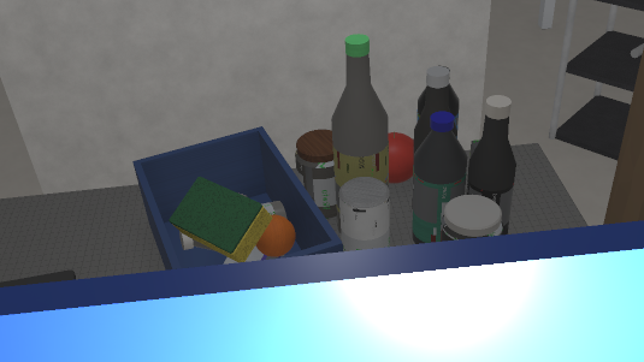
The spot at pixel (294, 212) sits 102.2 cm from the camera.
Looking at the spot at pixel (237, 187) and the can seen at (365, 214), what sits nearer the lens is the can seen at (365, 214).
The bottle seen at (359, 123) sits 94.4 cm from the camera.
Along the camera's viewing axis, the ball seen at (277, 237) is 94.8 cm out.
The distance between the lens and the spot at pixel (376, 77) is 153.4 cm.
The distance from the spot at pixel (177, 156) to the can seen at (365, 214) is 30.5 cm.
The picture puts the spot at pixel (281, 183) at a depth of 104.9 cm.
